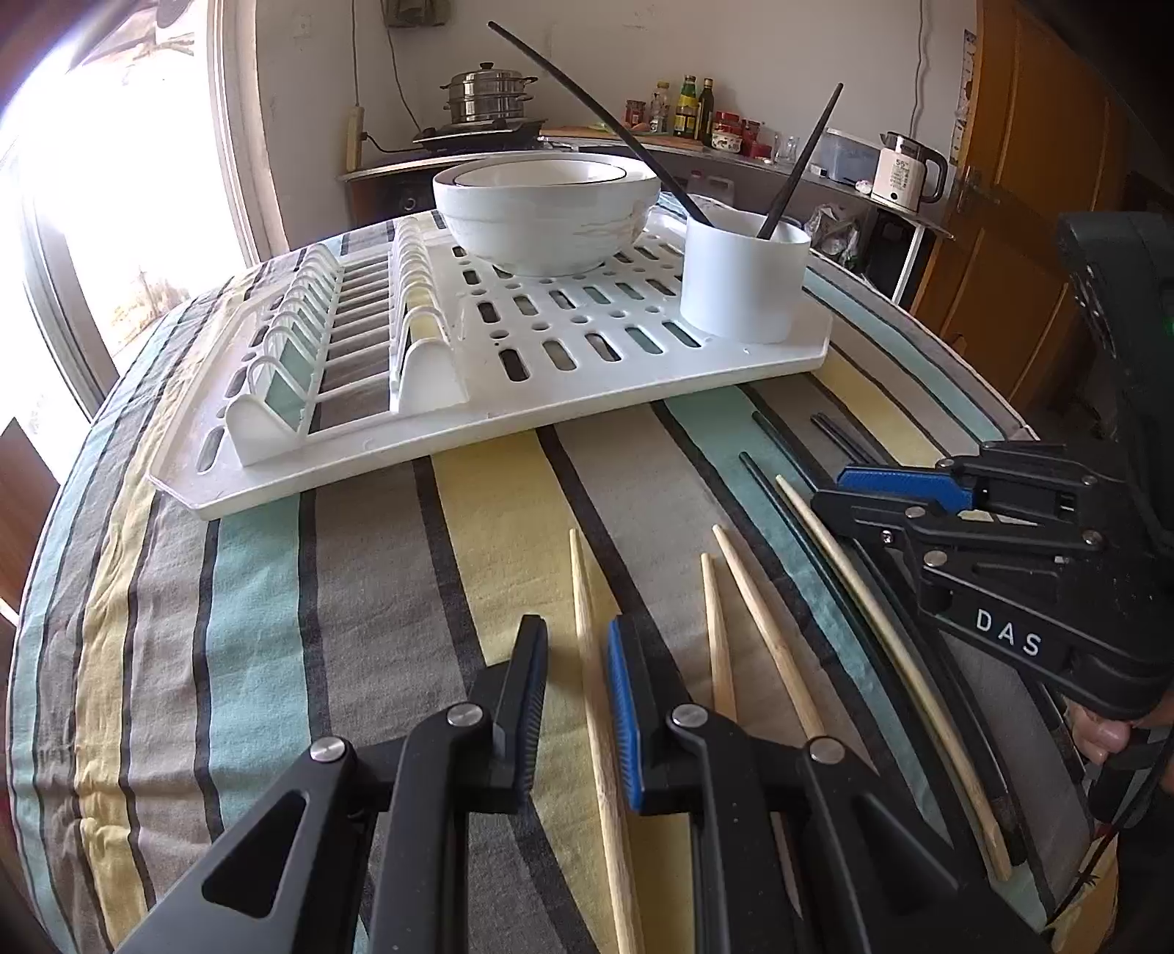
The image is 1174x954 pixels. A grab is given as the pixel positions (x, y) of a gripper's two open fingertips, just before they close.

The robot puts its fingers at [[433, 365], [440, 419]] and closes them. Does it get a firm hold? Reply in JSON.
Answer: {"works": true}

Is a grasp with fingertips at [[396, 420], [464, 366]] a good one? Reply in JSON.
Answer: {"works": false, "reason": "blocked"}

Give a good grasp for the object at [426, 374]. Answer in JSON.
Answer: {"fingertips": [[383, 402], [481, 382]]}

